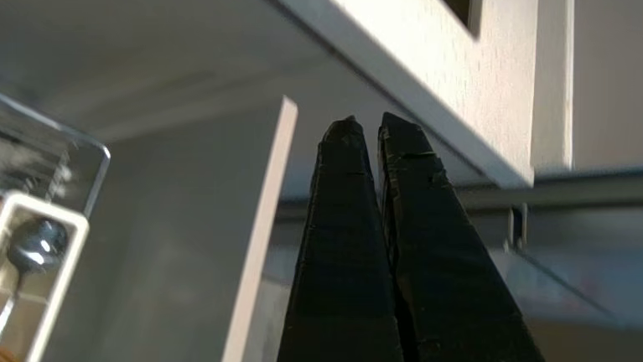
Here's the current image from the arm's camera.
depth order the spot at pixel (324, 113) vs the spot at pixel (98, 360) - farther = The spot at pixel (324, 113)
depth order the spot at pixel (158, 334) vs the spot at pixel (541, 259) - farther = The spot at pixel (541, 259)
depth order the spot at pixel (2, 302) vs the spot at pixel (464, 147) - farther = The spot at pixel (464, 147)
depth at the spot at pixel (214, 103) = 68.6 cm
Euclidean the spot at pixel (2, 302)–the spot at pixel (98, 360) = 10.2 cm
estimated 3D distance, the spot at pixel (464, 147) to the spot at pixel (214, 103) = 31.2 cm
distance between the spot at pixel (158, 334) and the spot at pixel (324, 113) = 34.4 cm
